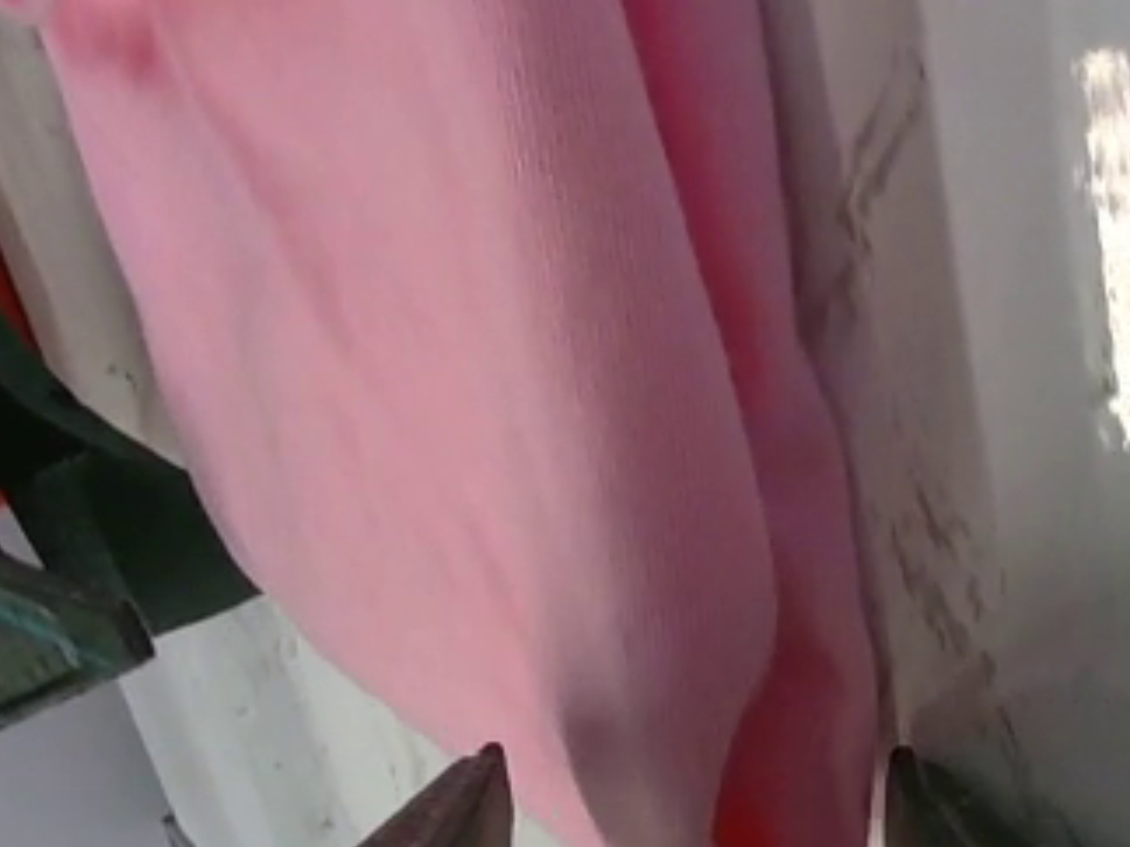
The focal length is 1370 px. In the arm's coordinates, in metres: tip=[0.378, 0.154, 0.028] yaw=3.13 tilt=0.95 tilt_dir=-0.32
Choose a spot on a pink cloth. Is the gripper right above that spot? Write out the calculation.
Pink cloth: pixel (397, 19)
Where the gripper would land: (697, 789)
Gap right in the picture ≈ -0.023 m
Gap up in the picture ≈ 0.077 m
Picture right, in the arm's axes = (cos(yaw), sin(yaw)) = (cos(3.13), sin(3.13)) = (-1.000, 0.012)
Picture up, in the arm's axes = (-sin(yaw), cos(yaw)) = (-0.012, -1.000)
Move = gap right * picture right + gap up * picture up = -0.023 * (-1.000, 0.012) + 0.077 * (-0.012, -1.000) = (0.022, -0.077) m
Goal = tip + move = (0.378, 0.154) + (0.022, -0.077) = (0.400, 0.077) m
Distance to move = sqrt(0.022^2 + (-0.077)^2) = 0.080 m
Lined up (within 0.02 m)? 0.080 >= 0.02, so no
